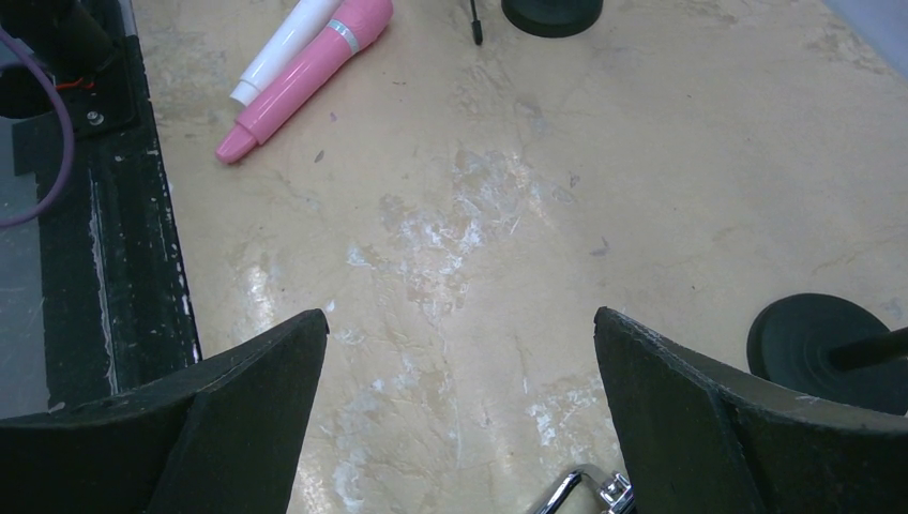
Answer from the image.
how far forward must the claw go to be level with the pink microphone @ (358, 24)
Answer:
402mm
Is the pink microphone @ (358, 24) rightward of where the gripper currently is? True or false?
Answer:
false
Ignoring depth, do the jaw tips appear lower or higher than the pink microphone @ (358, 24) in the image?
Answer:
lower
